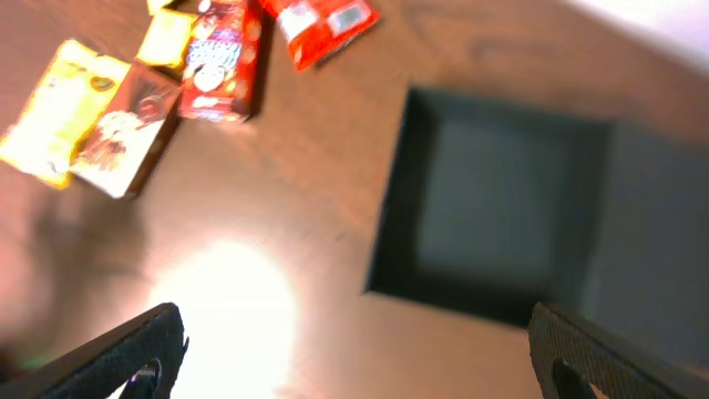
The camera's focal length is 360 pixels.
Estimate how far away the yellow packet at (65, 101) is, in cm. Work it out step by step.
Real size ~ 17.1 cm
Edges: (29, 172), (92, 51)
Size in pixels = sqrt((92 - 29)**2 + (172 - 51)**2) = 136 px
Distance = focal length * real size / size in pixels = 360 * 17.1 / 136 = 45.3 cm
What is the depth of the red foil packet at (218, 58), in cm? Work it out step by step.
Real size ~ 7.5 cm
Edges: (188, 54), (255, 63)
Size in pixels = sqrt((255 - 188)**2 + (63 - 54)**2) = 68 px
Distance = focal length * real size / size in pixels = 360 * 7.5 / 68 = 39.7 cm
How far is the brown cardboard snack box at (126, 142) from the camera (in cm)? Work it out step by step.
Real size ~ 15.0 cm
Edges: (100, 188), (164, 77)
Size in pixels = sqrt((164 - 100)**2 + (188 - 77)**2) = 128 px
Distance = focal length * real size / size in pixels = 360 * 15.0 / 128 = 42.2 cm
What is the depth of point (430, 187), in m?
0.395
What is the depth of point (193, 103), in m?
0.394
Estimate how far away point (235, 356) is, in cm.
40.0
